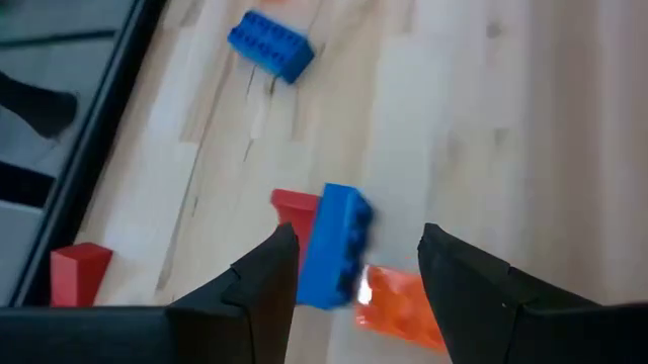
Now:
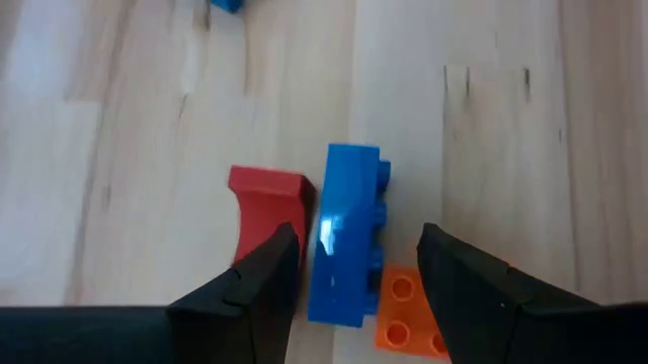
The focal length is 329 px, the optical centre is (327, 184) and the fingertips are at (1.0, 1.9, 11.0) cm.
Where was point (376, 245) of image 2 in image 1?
[351, 254]
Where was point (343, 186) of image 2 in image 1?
[331, 213]
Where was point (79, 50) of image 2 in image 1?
[191, 108]
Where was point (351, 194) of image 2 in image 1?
[335, 219]
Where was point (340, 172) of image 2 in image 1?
[330, 203]
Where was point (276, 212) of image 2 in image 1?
[301, 222]
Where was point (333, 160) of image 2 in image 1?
[327, 195]
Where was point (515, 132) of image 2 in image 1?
[486, 178]
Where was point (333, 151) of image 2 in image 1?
[328, 189]
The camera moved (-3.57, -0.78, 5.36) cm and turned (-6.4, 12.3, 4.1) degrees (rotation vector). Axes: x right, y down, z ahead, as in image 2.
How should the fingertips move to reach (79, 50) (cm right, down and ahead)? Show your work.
Same point in image 1: (191, 108)
Lens distortion: small
Without the rotation = (191, 108) rotated by (6.4, -12.3, -4.1) degrees = (84, 70)
Parallax in y = 70 - 50 = 20 px
Pixels from centre = 70 - 184 = -114 px
Depth = (focal length * move down - pixels from centre * move ahead) / parallax = (329 * (-0.78) - (-114) * 5.36) / 20 = (-256.62 - (-611.04)) / 20 = 354.42 / 20 = 17.7 cm
Right of the camera ≈ -13.5 cm
Down from the camera ≈ -7.4 cm
Offset = (right, down, depth) - fingertips = (-13.5, -7.4, 17.7) - (1.0, 1.9, 11.0) = (-14.5, -9.3, 6.7) cm
Would the fingertips close on that exact spot? no
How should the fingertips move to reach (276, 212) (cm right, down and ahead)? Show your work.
Same point in image 1: (301, 222)
Lens distortion: small
Without the rotation = (301, 222) rotated by (6.4, -12.3, -4.1) degrees = (230, 190)
Parallax in x = 230 - 276 = -46 px
Pixels from centre = 230 - 327 = -97 px
Depth = (focal length * move right - pixels from centre * move ahead) / parallax = (329 * (-3.57) - (-97) * 5.36) / (-46) = (-1174.53 - (-519.92)) / (-46) = -654.61 / (-46) = 14.2 cm
Right of the camera = (x - centre x) * depth / focal length = (276 - 327) * 14.2 / 329 = -2.2 cm
Down from the camera = (y - centre y) * depth / focal length = (212 - 184) * 14.2 / 329 = 1.2 cm
Offset = (right, down, depth) - fingertips = (-2.2, 1.2, 14.2) - (1.0, 1.9, 11.0) = (-3.2, -0.7, 3.2) cm
Would the fingertips close on that exact spot? no
